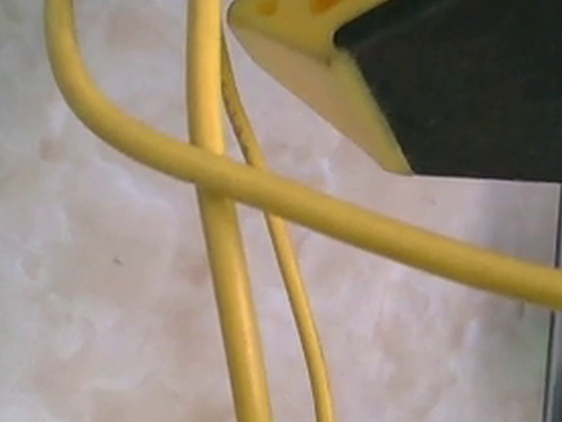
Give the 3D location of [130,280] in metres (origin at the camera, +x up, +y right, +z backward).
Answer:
(-0.029, -0.061, -0.325)

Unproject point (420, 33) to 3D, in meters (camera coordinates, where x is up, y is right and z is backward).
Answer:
(0.024, 0.019, -0.109)

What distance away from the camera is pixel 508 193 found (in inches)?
17.12

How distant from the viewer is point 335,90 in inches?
4.82

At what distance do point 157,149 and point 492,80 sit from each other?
0.065m

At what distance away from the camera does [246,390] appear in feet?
0.219

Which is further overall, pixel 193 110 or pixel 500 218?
pixel 500 218

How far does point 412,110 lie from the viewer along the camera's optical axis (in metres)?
0.124

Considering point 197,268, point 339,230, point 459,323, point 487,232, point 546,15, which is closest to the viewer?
point 339,230

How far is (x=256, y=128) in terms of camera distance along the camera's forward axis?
38.9 centimetres

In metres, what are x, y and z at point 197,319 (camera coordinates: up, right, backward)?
(-0.045, -0.034, -0.328)

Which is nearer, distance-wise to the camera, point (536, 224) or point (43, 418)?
point (43, 418)

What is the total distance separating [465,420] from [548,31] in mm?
279

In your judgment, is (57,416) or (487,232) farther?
(487,232)

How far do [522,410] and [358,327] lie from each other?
88 mm

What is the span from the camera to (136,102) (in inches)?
14.57

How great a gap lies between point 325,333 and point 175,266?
0.072 metres

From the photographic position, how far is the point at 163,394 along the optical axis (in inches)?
12.10

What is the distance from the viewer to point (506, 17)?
103mm

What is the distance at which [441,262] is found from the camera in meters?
0.061

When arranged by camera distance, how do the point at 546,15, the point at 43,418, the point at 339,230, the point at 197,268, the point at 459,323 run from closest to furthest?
the point at 339,230, the point at 546,15, the point at 43,418, the point at 197,268, the point at 459,323

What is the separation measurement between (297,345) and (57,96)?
0.499ft

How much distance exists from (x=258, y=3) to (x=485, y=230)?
30.5 centimetres
